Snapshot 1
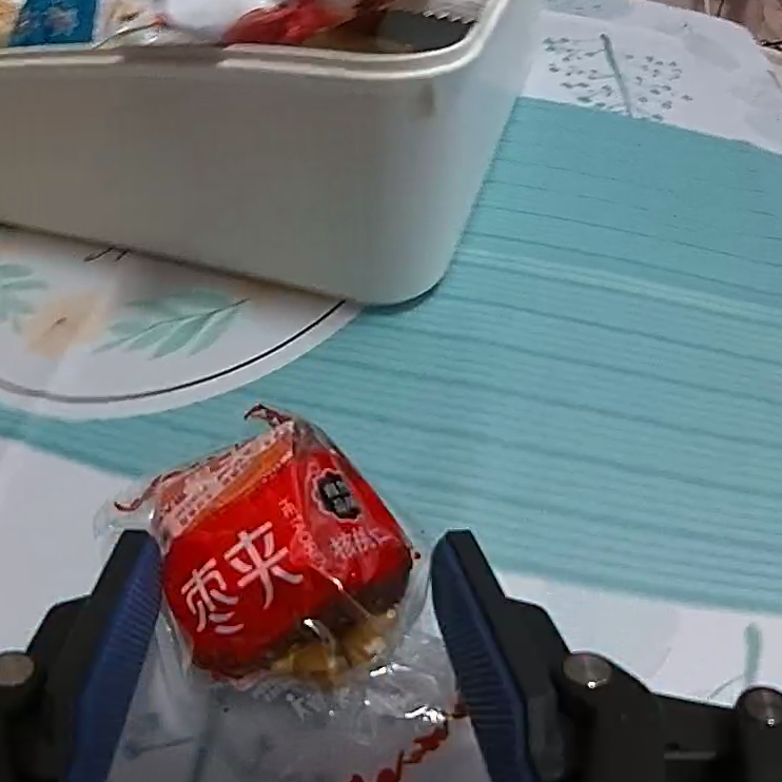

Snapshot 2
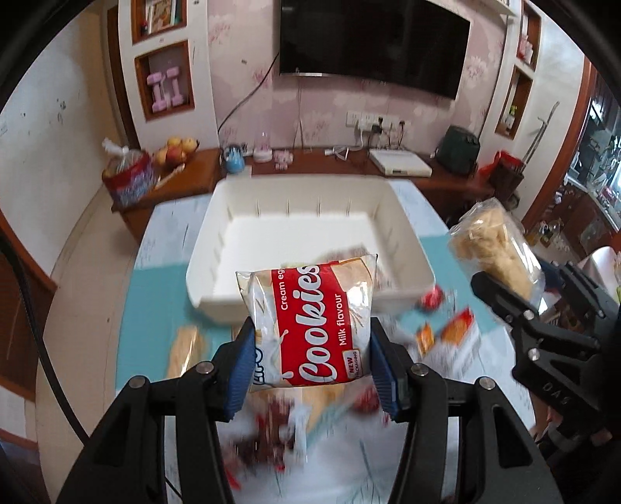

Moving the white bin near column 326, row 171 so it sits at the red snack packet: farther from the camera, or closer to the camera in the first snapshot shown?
Closer.
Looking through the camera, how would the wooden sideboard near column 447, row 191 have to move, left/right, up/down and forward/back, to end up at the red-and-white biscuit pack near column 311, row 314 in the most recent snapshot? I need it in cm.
Left 82.1 cm, down 44.6 cm, back 110.2 cm.
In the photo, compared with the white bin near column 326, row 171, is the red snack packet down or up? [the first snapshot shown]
Down.
